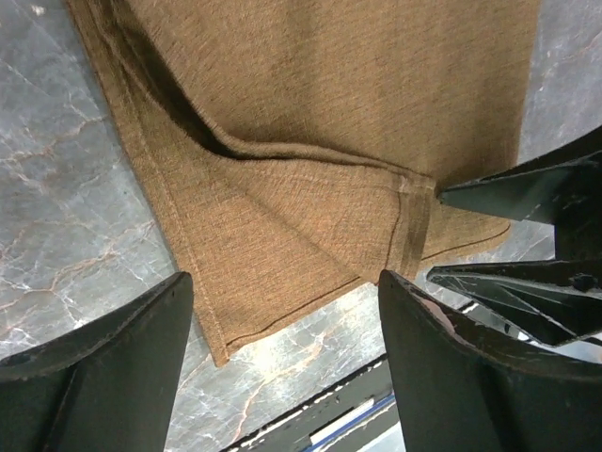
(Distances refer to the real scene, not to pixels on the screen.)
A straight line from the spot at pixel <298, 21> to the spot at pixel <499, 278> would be 16.4 cm long.
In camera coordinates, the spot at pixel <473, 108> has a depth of 26.2 cm.
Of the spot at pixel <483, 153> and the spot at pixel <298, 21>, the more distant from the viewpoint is the spot at pixel <483, 153>.
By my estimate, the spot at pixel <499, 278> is 21.8 cm from the camera.
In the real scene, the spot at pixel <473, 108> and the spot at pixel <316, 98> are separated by 12.0 cm, point to point.
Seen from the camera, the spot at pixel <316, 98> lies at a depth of 20.1 cm.
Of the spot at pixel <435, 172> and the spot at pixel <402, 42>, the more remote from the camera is the spot at pixel <435, 172>.
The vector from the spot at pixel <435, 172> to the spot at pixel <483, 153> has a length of 4.2 cm.
